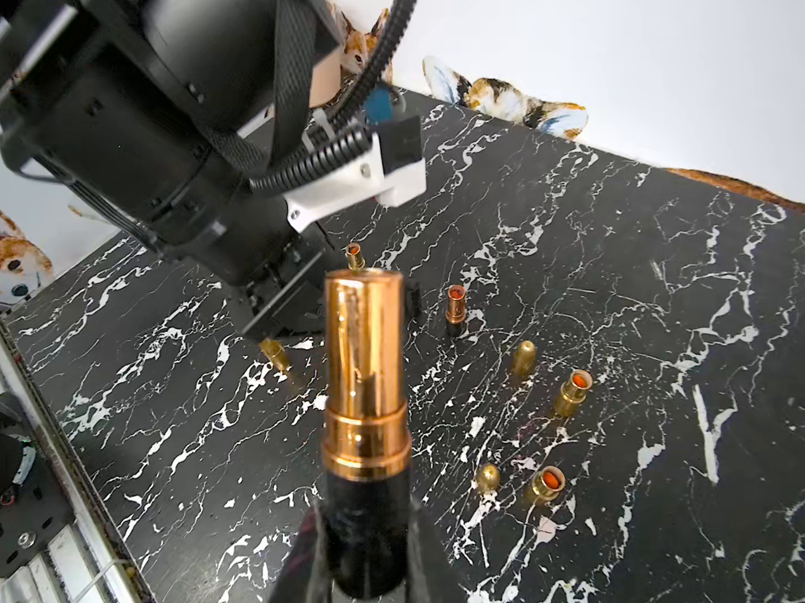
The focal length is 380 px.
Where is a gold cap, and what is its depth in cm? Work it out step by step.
Location: (364, 440)
Edge pixels: (366, 269), (366, 480)
Span in pixels = 480 - 269 = 211 px
Real span ≈ 3.7 cm
Depth = focal length · real span / span in pixels = 380 · 3.7 / 211 = 6.7 cm
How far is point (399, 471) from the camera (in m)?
0.075
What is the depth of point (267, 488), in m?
0.358
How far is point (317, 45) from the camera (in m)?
0.128
